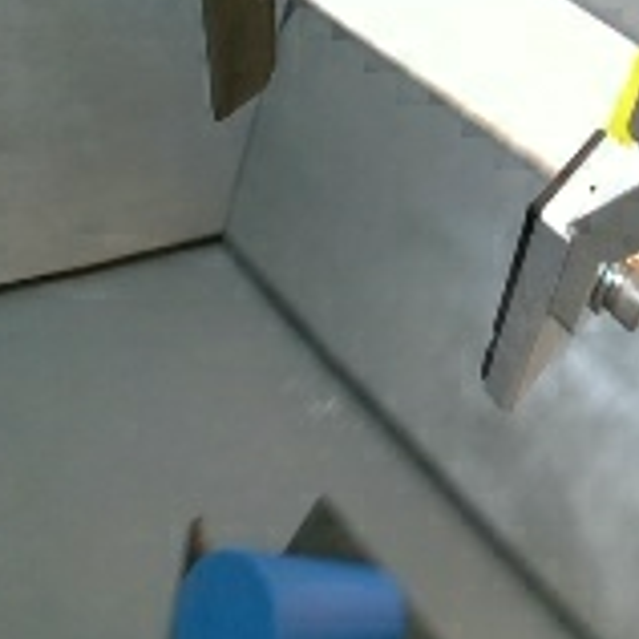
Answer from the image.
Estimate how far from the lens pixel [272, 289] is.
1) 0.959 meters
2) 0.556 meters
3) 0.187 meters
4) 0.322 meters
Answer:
2
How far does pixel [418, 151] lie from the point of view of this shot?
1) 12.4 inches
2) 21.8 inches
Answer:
2
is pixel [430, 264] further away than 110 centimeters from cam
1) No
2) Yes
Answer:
1
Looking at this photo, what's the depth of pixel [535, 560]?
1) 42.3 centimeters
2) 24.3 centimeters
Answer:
1
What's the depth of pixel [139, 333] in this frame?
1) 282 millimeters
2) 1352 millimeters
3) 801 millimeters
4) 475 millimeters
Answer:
4
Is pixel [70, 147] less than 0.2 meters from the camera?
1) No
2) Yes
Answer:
1
